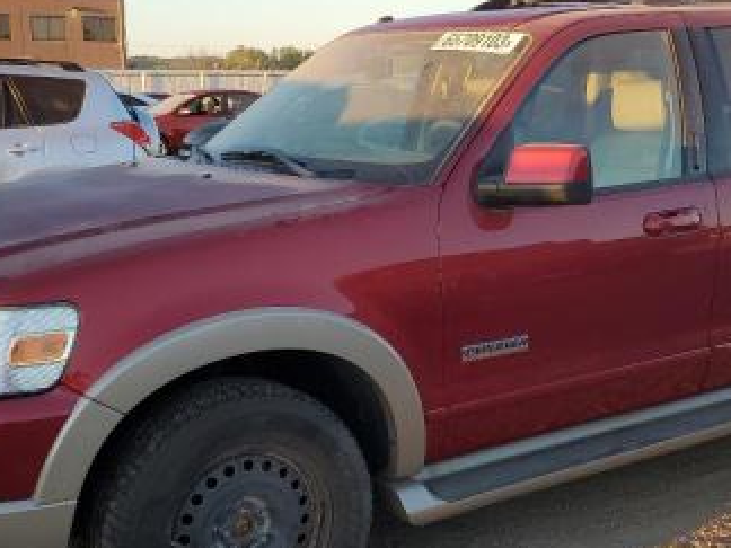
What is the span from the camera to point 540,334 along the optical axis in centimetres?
367

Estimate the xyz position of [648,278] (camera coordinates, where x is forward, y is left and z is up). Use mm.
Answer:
(3898, -981, -16)

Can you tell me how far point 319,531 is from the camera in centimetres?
339

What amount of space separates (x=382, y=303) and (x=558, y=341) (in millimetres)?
710

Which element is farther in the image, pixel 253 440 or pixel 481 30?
pixel 481 30

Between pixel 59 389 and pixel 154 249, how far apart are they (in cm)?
45

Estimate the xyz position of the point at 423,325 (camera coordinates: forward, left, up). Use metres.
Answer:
(3.42, -0.17, -0.16)

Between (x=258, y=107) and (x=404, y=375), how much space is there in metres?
1.70

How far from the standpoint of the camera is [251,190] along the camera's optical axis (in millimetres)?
3539

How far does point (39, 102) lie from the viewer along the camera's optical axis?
927 cm

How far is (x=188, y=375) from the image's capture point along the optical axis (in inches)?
124

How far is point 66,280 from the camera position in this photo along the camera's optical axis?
2939 millimetres

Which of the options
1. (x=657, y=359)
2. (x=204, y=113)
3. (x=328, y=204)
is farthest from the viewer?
(x=204, y=113)

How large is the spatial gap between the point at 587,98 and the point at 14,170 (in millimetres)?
6121

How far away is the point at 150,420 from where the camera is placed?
307 centimetres

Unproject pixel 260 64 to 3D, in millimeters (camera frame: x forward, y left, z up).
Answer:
(65413, 5917, 11847)

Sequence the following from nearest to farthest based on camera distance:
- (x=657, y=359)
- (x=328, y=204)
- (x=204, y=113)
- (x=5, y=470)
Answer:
(x=5, y=470)
(x=328, y=204)
(x=657, y=359)
(x=204, y=113)

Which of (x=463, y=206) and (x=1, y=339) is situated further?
(x=463, y=206)

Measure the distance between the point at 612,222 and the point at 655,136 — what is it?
1.50ft

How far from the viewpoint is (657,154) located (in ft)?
13.3

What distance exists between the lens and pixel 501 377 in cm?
362

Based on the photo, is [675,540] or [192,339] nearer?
[192,339]

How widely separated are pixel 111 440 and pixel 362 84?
179 centimetres
